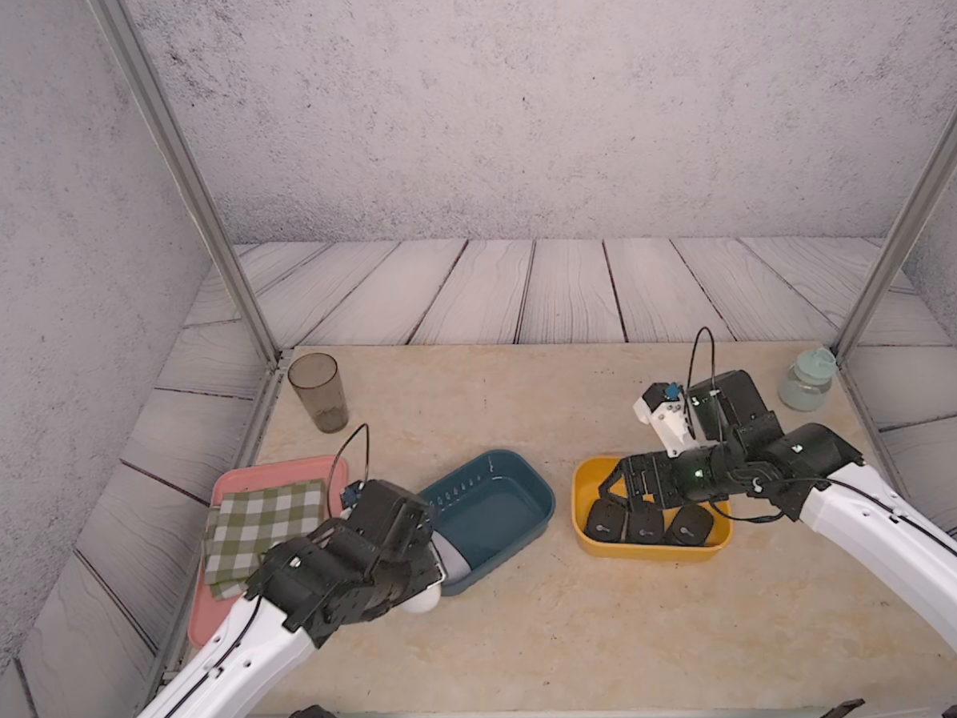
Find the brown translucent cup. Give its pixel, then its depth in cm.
(314, 377), 102.0 cm
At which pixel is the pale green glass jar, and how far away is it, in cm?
(802, 388), 109.1 cm
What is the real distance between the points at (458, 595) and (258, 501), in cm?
38.1
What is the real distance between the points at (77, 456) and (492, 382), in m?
0.68
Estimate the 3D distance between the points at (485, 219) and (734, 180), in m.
0.42
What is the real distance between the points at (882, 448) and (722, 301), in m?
0.40
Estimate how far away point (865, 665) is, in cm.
84.0
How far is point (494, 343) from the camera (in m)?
1.27
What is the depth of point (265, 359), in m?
1.26
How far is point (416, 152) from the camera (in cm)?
96.4
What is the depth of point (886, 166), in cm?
98.0
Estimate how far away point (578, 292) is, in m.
1.17
